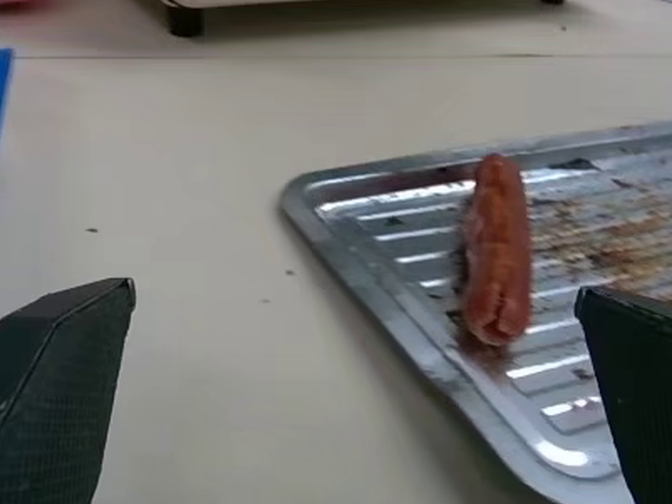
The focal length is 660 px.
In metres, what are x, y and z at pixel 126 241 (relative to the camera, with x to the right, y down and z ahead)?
(-0.062, -0.003, 0.192)

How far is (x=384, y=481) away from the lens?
0.137 metres

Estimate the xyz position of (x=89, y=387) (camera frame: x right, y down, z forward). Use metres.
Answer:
(-0.031, 0.017, 0.082)

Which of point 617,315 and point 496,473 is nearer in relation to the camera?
point 617,315

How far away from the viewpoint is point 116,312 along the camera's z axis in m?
0.092

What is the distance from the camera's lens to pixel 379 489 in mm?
135

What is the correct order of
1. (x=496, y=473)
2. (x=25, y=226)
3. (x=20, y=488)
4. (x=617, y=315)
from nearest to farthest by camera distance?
1. (x=20, y=488)
2. (x=617, y=315)
3. (x=496, y=473)
4. (x=25, y=226)

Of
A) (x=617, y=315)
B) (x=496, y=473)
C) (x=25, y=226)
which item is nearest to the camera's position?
(x=617, y=315)

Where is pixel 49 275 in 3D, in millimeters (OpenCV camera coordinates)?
(-78, 6, 175)

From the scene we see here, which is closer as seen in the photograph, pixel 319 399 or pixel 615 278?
pixel 319 399

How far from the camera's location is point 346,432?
146mm

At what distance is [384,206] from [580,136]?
0.327 feet

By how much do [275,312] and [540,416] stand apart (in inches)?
2.81

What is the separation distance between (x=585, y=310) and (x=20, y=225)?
0.161 meters

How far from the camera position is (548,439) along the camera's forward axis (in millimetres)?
145

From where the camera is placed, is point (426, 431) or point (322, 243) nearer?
point (426, 431)

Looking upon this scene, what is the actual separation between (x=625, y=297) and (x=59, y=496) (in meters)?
0.077

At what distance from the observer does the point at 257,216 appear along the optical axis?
21.1 centimetres

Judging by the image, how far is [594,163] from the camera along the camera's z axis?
26.5 cm

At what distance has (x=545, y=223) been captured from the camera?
22.5cm

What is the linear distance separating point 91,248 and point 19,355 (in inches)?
4.97

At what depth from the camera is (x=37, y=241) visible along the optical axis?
0.187 m

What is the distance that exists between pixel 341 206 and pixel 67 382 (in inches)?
5.82
